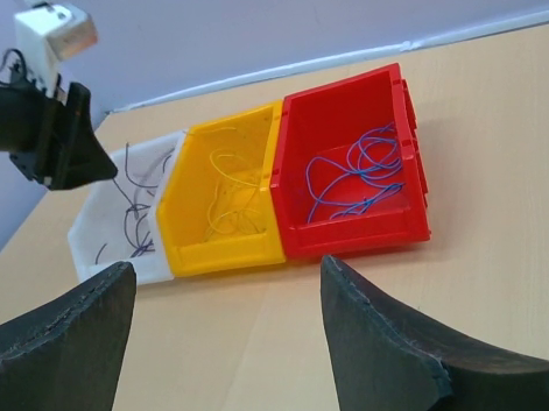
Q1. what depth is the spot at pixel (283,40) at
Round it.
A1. 27 inches

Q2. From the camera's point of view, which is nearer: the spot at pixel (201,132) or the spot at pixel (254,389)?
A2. The spot at pixel (254,389)

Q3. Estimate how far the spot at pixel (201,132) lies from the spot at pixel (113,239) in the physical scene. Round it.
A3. 6 inches

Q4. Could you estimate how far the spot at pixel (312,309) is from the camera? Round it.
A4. 15 inches

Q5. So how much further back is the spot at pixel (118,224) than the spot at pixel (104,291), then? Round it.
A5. 17 inches

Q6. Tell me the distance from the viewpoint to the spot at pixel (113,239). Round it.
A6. 21 inches

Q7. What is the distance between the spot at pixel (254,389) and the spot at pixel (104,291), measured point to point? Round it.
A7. 11 inches

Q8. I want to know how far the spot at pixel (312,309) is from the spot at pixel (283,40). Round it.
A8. 17 inches

